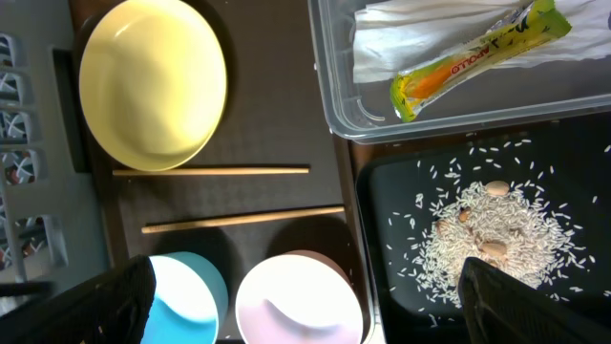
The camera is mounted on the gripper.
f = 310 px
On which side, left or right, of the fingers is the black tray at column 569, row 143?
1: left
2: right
2
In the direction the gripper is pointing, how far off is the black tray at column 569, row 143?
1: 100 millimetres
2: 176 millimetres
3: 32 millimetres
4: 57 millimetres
2
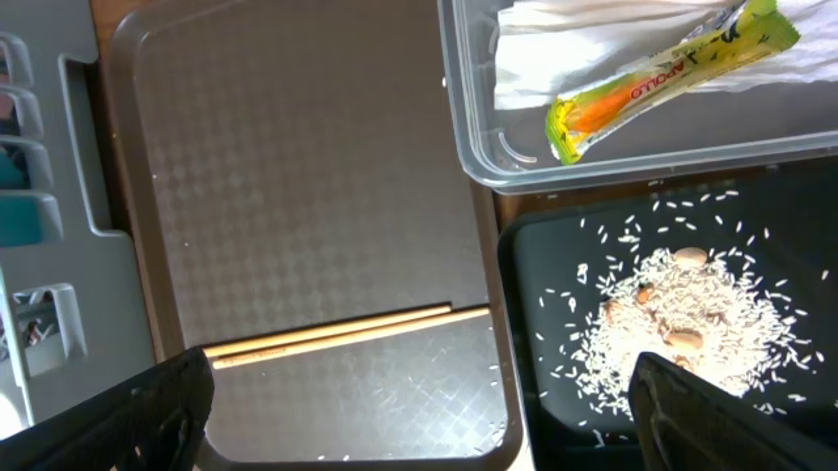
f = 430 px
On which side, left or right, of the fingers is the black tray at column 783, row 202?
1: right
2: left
1
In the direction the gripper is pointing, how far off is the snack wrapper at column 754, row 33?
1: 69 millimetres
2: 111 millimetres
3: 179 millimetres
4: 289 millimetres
3
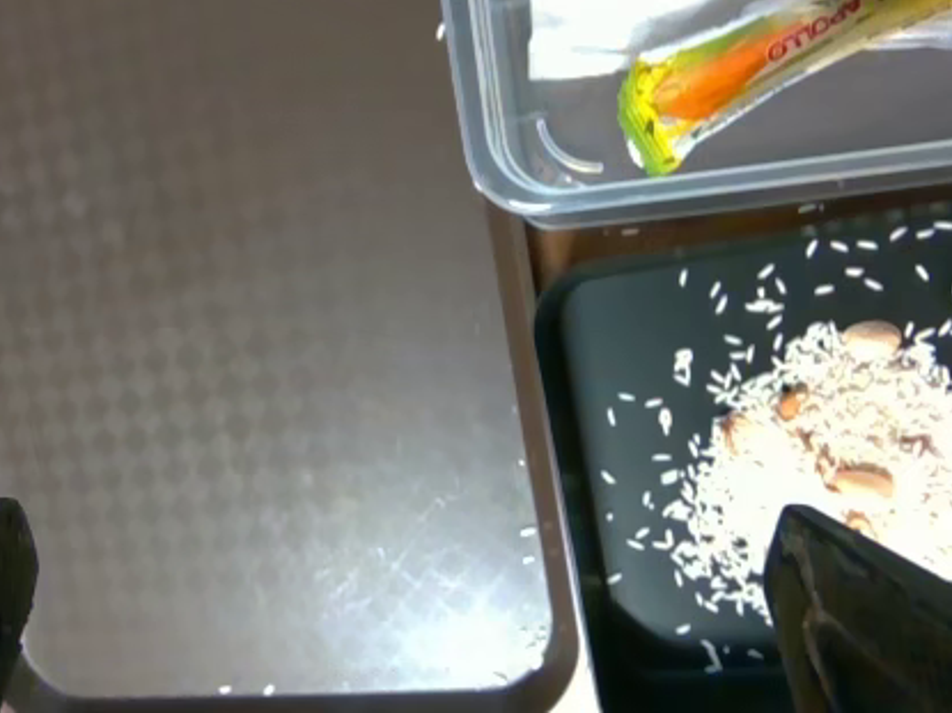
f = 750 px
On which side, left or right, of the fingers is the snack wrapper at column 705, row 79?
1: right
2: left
1
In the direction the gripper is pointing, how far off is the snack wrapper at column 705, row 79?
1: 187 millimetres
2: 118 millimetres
1
